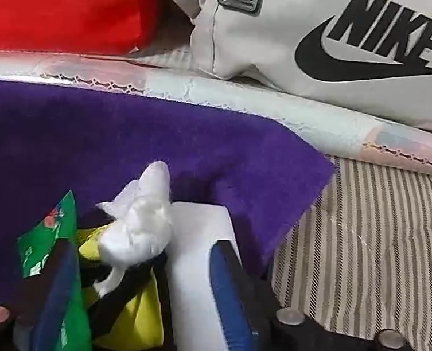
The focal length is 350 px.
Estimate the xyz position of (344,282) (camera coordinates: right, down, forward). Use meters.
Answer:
(0.084, 0.068, 0.209)

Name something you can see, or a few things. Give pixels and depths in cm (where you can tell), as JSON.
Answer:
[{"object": "crumpled white tissue wad", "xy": [141, 227], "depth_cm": 12.9}, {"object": "white flat box", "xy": [202, 285]}, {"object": "green snack packet", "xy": [76, 340], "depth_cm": 11.3}]

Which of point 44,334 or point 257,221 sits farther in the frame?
point 257,221

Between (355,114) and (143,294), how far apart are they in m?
0.197

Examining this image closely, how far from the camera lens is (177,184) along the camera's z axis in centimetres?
21.6

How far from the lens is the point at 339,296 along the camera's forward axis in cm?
20.4

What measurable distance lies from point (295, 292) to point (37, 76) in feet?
0.774

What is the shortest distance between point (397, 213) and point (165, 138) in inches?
7.16

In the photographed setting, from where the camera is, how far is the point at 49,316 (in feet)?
0.257

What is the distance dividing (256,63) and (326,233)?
0.131 metres

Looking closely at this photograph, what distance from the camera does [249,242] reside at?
0.606 ft

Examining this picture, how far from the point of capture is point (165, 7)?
319 mm

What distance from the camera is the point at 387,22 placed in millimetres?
217

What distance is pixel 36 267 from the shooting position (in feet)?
0.554

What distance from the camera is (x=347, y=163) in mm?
268

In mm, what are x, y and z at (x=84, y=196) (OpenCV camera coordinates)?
(-84, 14, 216)

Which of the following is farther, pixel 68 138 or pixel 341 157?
pixel 341 157
